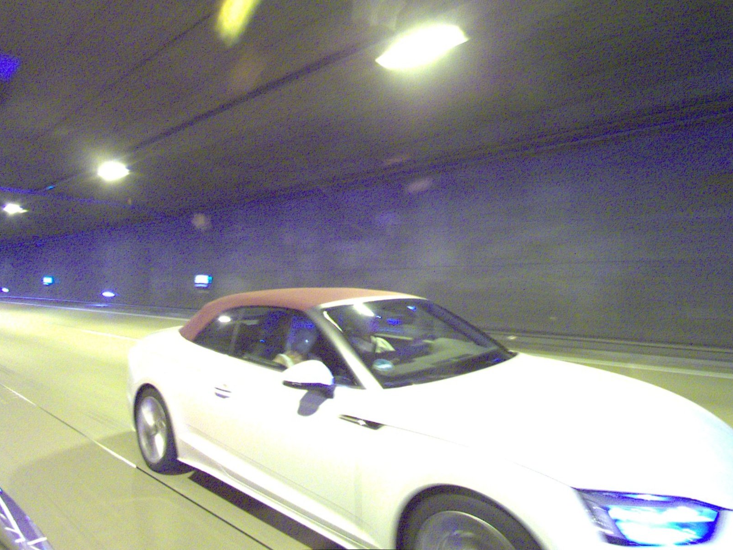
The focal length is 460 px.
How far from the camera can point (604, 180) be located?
9.42 metres

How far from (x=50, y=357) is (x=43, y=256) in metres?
29.5

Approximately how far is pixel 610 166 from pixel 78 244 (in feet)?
99.1

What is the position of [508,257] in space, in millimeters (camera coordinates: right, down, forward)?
(3341, -408, 10758)

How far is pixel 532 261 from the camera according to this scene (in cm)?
1035

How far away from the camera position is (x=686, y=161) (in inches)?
336

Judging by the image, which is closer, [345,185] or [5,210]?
[345,185]

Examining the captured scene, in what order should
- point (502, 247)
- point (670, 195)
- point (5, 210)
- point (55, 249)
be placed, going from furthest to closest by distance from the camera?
1. point (55, 249)
2. point (5, 210)
3. point (502, 247)
4. point (670, 195)

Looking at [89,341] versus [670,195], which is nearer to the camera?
[670,195]

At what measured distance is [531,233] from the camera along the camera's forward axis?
34.0 ft

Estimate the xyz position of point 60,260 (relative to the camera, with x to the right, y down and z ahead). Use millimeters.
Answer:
(-20475, -983, 30447)

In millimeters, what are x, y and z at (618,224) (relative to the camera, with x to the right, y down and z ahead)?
(5071, -986, 9232)

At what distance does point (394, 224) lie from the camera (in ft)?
42.4

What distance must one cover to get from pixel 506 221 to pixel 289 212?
7879 mm

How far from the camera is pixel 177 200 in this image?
18.9 meters

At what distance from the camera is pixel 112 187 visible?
1681 cm

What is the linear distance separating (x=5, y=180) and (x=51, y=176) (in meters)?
2.35

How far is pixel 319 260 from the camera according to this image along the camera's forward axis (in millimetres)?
14777

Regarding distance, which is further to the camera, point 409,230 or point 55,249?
point 55,249

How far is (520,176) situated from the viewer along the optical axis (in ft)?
34.8

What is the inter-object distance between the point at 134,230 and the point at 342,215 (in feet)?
48.6

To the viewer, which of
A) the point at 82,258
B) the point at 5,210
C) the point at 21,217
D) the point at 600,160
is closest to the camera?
the point at 600,160

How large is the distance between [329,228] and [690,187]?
9416 millimetres
